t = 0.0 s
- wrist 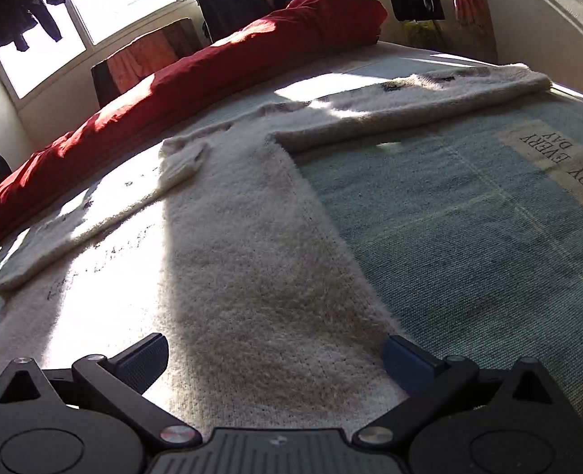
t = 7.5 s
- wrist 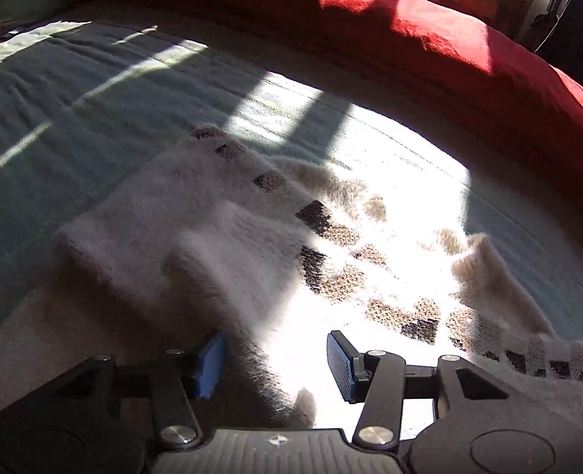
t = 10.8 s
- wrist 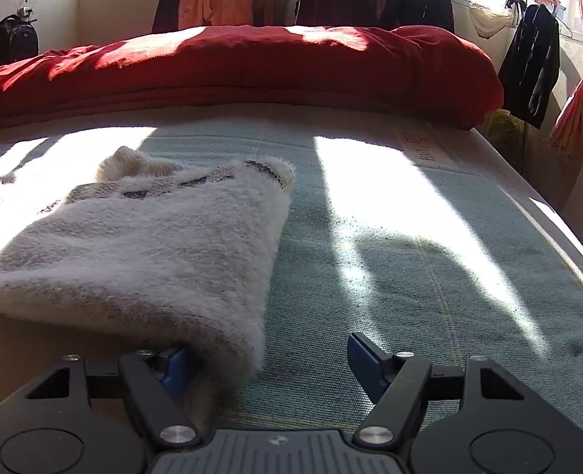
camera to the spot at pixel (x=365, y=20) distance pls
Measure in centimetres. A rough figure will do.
approx. 134cm
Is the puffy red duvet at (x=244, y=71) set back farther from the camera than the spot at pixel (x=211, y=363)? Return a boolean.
true
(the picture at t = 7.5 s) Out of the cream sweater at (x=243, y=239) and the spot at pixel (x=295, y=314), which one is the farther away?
the cream sweater at (x=243, y=239)
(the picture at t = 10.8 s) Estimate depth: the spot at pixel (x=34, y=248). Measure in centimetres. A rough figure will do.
approx. 14cm
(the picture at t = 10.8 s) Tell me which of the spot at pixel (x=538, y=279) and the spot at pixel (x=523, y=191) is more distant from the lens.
the spot at pixel (x=523, y=191)
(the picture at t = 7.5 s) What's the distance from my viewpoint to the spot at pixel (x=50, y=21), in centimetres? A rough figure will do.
approx. 60cm
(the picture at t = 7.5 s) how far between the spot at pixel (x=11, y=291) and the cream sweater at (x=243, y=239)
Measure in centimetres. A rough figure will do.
approx. 20cm
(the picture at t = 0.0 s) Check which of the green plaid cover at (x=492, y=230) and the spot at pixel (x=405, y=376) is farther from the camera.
the green plaid cover at (x=492, y=230)
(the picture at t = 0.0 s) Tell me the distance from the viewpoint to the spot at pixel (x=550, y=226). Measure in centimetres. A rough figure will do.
approx. 17cm
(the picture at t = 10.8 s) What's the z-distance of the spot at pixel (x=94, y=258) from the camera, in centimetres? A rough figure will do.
approx. 14cm
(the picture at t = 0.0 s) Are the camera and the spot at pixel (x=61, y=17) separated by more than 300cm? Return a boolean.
false
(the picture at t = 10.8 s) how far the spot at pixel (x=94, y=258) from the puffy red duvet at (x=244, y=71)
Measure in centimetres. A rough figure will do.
approx. 52cm
